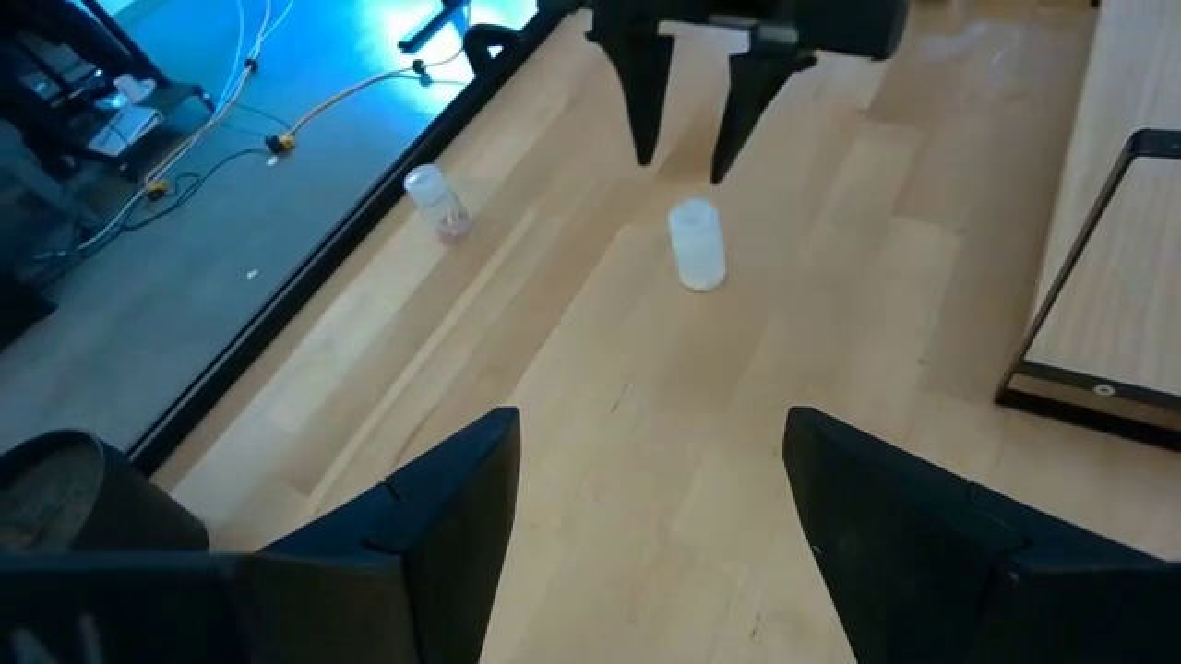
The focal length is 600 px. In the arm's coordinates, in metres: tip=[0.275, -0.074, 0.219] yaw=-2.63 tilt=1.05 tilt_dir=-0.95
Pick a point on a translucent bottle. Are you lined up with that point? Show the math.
Translucent bottle: pixel (429, 187)
Where the gripper would land if lowered straight down: below the image
Gap right in the image ≈ -0.186 m
Gap up in the image ≈ 0.353 m
Image right, in the arm's axes = (cos(yaw), sin(yaw)) = (cos(-2.63), sin(-2.63)) = (-0.872, -0.490)
Image up, in the arm's axes = (-sin(yaw), cos(yaw)) = (0.490, -0.872)
Move = gap right · image right + gap up · image up = -0.186 · (-0.872, -0.490) + 0.353 · (0.490, -0.872) = (0.335, -0.217) m
New position = tip + move = (0.275, -0.074) + (0.335, -0.217) = (0.610, -0.291) m
Length of the move = √(0.335² + (-0.217)²) = 0.399 m
Lined up (within 0.02 m)? 0.399 ≥ 0.02, so no
